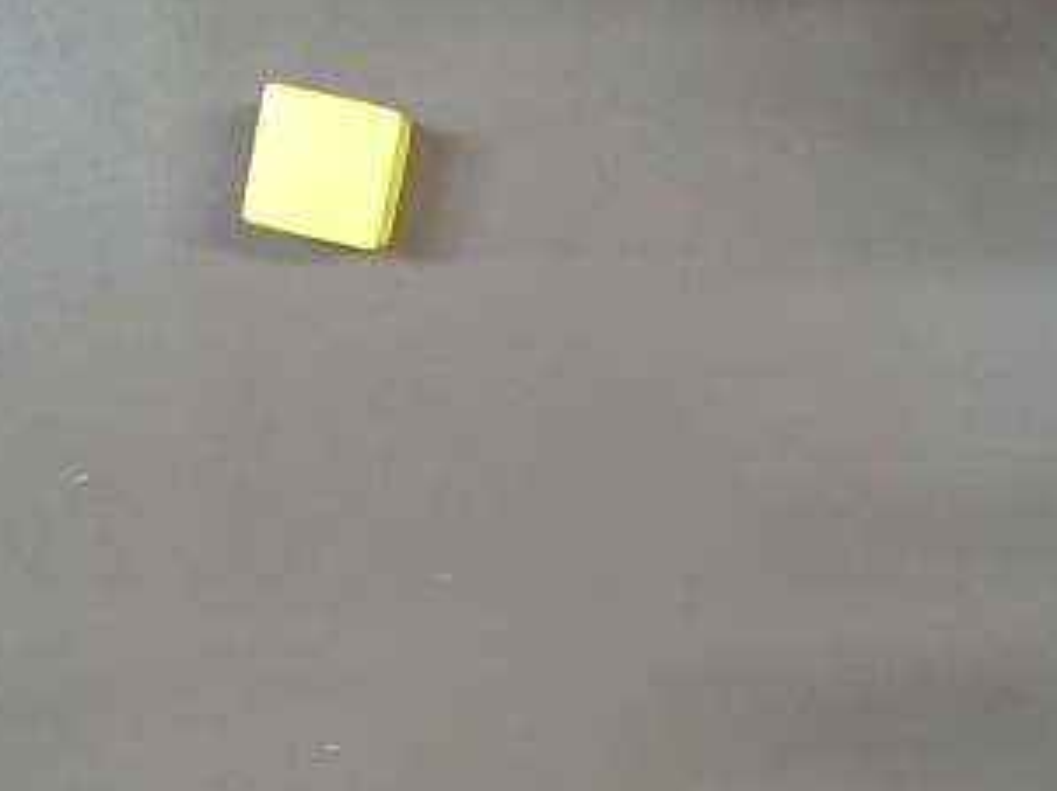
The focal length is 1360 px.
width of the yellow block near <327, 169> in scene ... 6 cm.
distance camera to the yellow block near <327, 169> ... 48 cm.
